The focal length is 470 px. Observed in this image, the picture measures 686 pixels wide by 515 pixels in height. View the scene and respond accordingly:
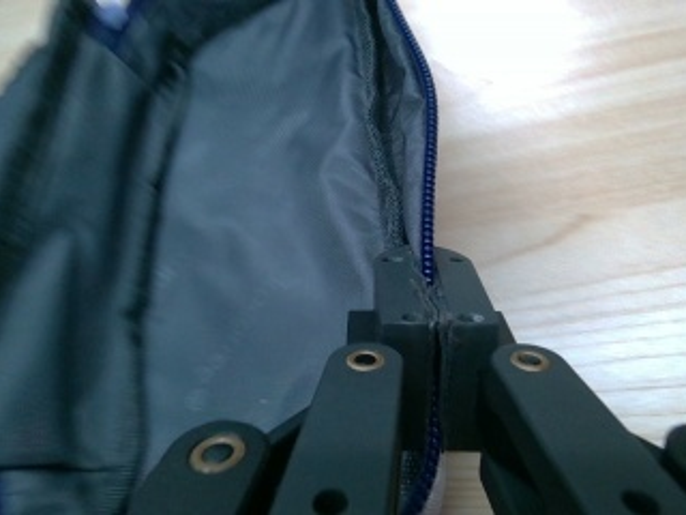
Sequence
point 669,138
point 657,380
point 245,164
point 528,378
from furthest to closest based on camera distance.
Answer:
1. point 245,164
2. point 669,138
3. point 657,380
4. point 528,378

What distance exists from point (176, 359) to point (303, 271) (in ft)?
0.178

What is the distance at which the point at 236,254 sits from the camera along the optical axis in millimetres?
174

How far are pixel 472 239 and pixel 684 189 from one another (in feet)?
0.205

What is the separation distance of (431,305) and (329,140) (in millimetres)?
109

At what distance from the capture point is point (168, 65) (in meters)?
0.222

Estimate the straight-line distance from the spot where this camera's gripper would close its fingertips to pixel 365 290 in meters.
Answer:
0.028

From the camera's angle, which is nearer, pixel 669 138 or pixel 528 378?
pixel 528 378

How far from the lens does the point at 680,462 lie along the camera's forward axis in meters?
0.049

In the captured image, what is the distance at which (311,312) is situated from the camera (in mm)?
146

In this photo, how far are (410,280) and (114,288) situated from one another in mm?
137

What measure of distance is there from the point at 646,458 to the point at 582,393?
13mm

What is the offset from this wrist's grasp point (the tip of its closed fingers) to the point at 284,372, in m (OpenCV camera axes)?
(-0.035, 0.027, 0.026)

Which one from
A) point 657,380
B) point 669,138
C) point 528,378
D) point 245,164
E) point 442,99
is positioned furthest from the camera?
point 245,164

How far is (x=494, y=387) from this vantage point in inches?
2.67

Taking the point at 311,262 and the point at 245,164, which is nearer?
the point at 311,262

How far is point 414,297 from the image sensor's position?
0.085 m

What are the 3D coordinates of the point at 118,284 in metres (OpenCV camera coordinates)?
(-0.085, 0.010, 0.185)

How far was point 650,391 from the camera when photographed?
0.353ft

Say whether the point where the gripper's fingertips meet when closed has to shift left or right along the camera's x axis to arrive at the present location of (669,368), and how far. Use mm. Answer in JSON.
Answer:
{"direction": "right", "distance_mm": 63}

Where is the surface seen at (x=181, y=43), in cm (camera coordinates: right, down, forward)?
(-7.5, -9.9, 22.3)

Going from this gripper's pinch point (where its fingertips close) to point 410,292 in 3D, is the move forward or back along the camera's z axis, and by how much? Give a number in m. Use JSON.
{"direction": "back", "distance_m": 0.024}

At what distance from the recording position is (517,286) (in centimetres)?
13.0

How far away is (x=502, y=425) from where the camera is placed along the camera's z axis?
0.066m

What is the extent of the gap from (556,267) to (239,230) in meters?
0.112

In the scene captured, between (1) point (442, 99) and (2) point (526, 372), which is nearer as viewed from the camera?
(2) point (526, 372)

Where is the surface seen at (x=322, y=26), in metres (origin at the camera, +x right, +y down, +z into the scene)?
(-0.008, -0.099, 0.200)
